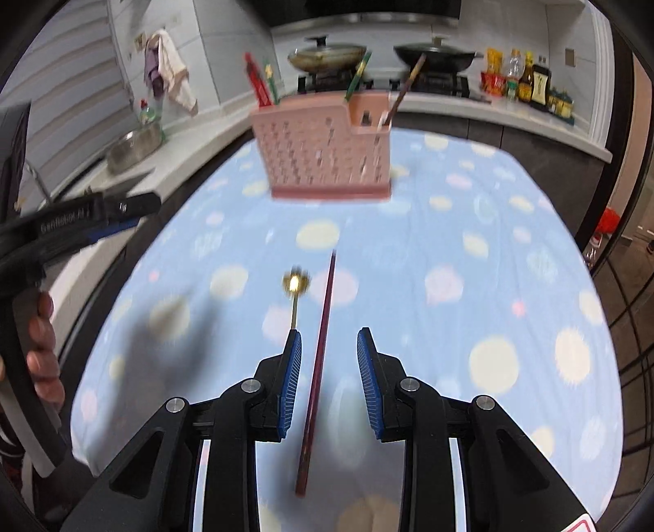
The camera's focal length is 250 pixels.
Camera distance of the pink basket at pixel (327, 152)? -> Its depth is about 29.9 cm.
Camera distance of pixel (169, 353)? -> Its depth is about 22.3 cm.
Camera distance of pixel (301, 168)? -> Its depth is about 32.7 cm.
